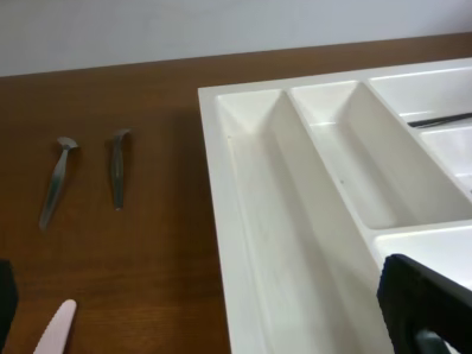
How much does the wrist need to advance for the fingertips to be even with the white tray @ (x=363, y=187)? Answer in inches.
~9 inches
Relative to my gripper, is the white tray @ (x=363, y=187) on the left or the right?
right
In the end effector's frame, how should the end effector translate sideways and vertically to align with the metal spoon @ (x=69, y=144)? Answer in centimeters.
15 centimeters left and 12 centimeters down
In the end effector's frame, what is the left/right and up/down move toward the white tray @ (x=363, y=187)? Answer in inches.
6 inches right and 5 inches down
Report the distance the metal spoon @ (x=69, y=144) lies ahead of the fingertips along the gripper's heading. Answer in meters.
~0.32 meters
